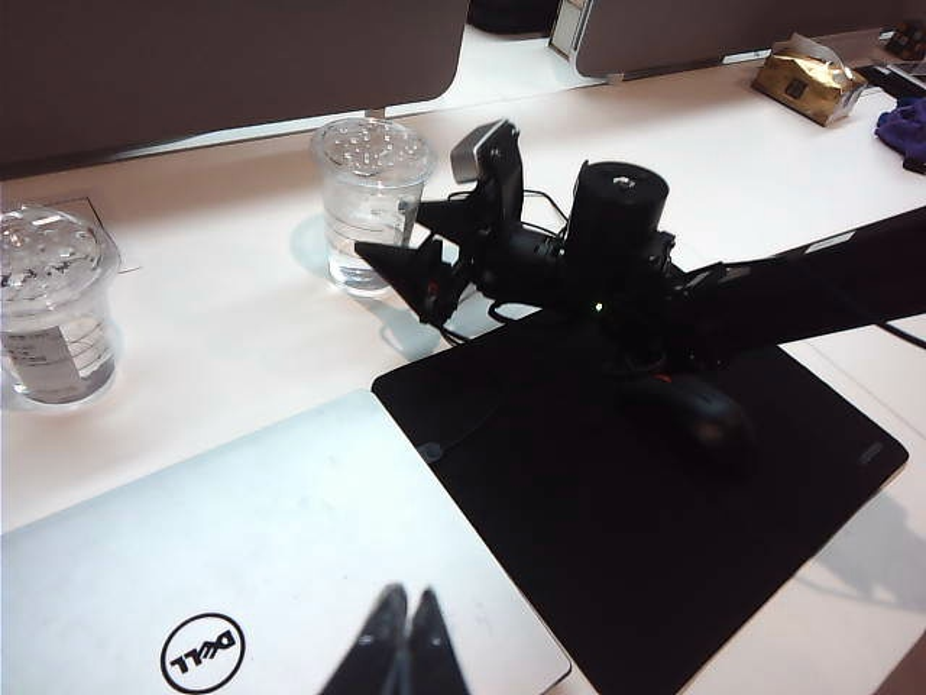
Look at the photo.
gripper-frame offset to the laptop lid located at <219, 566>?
136 millimetres to the left, 206 millimetres down, 198 millimetres forward
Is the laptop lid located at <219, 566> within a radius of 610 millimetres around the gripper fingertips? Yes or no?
yes
